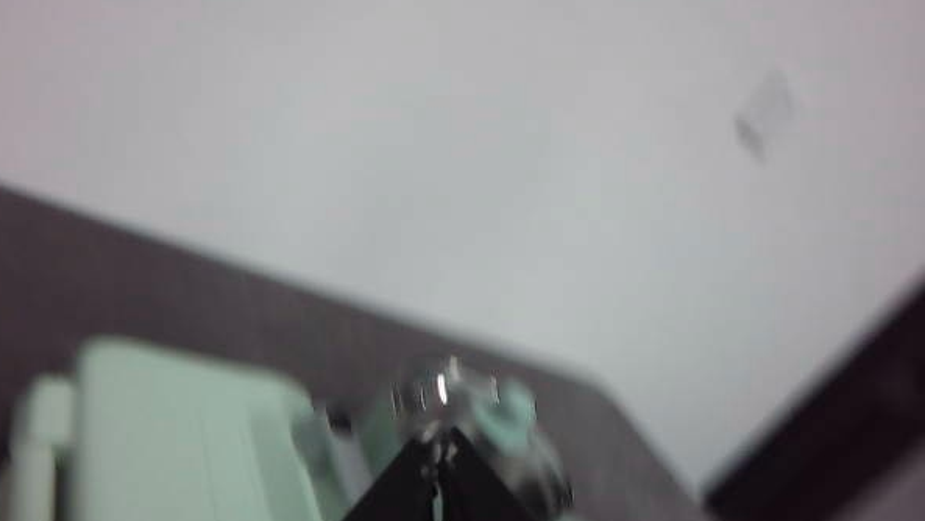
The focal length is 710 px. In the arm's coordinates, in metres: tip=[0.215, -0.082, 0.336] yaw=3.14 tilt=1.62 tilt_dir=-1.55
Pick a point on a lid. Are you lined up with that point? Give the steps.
Lid: at (450, 393)
Spot straight below the gripper: below the picture
Error right in the picture ≈ 0.106 m
Error up in the picture ≈ 0.395 m
Picture right, in the arm's axes = (cos(yaw), sin(yaw)) = (cos(3.14), sin(3.14)) = (-1.000, 0.002)
Picture up, in the arm's axes = (-sin(yaw), cos(yaw)) = (-0.002, -1.000)
Move = error right * picture right + error up * picture up = 0.106 * (-1.000, 0.002) + 0.395 * (-0.002, -1.000) = (-0.107, -0.395) m
Goal = tip + move = (0.215, -0.082) + (-0.107, -0.395) = (0.108, -0.477) m
Length of the move = sqrt((-0.107)^2 + (-0.395)^2) = 0.409 m
Lined up (within 0.02 m)? 0.409 >= 0.02, so no
